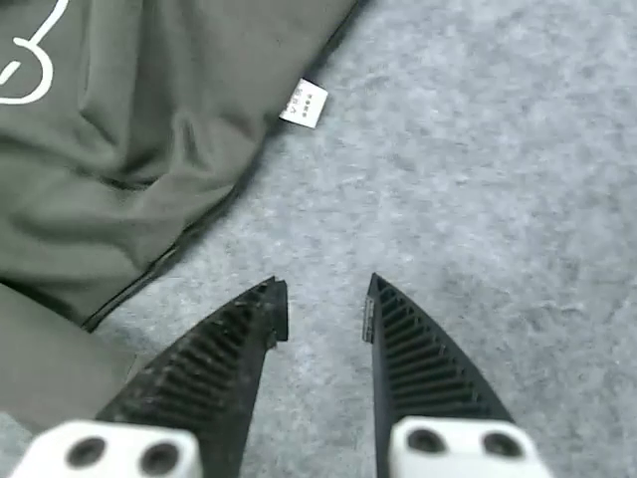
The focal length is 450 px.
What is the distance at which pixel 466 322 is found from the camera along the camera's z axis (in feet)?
0.581

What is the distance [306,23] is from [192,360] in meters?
0.129

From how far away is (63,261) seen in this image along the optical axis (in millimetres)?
185

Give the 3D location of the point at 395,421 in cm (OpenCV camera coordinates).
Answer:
(1.5, 3.4, 8.2)

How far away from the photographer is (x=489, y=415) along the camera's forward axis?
85 millimetres

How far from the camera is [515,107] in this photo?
0.169m

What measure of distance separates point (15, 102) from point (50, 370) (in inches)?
4.14

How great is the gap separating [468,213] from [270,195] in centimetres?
7.7

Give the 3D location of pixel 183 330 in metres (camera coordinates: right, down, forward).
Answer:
(-0.052, 0.040, 0.184)

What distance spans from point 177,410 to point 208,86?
0.416ft

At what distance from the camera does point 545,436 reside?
0.180 metres

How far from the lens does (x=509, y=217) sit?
0.173 metres

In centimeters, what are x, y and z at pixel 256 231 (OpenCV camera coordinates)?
(-2.2, 0.0, 17.8)

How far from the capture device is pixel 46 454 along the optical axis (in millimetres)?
71

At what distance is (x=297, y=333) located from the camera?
18.1 cm

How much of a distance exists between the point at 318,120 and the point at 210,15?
0.056 m

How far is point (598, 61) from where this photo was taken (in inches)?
6.55

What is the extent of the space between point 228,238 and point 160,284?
3.4 cm
